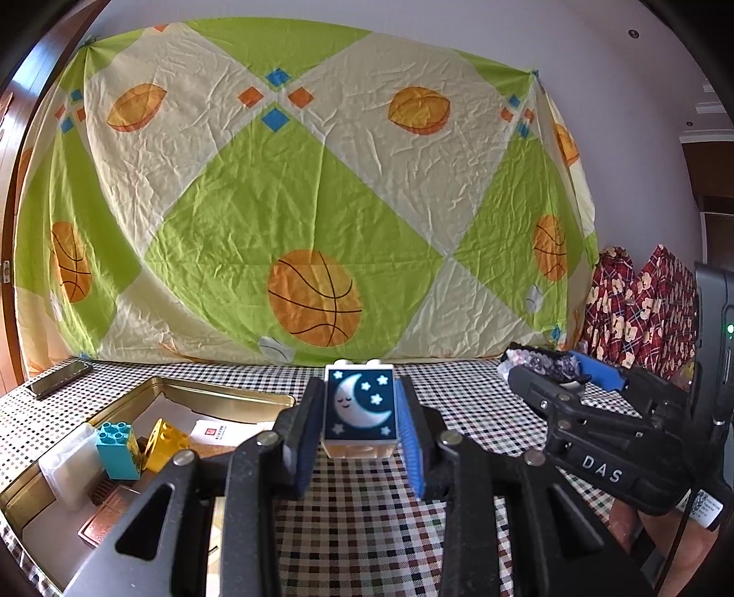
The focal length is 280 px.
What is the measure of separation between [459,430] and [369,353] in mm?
225

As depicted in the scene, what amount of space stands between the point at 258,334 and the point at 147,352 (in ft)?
0.77

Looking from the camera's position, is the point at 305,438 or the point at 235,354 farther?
the point at 235,354

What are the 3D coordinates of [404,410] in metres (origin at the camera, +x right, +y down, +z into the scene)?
(0.017, 0.036, 0.100)

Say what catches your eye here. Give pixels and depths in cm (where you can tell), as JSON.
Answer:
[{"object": "open gold metal tin", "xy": [220, 400], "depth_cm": 28.8}, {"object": "white plastic box", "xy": [68, 464]}, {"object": "table", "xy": [367, 520], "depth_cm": 18.0}, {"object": "teal block", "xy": [114, 450]}, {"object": "yellow block", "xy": [167, 443], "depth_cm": 17.4}]

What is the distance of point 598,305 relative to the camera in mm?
598

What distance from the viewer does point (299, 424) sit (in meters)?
0.09

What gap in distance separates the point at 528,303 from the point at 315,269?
471 millimetres

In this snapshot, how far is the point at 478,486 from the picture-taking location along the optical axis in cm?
5.7

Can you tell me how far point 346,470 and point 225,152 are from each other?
48.1cm

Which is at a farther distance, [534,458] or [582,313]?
[582,313]

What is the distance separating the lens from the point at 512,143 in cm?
48.3

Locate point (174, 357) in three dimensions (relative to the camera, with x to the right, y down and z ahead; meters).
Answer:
(-0.342, 0.079, 0.435)

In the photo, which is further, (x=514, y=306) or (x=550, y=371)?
(x=514, y=306)

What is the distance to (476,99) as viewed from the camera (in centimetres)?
45.1

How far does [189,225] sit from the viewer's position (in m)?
0.38

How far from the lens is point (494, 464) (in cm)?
6.9

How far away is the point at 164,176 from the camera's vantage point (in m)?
0.35
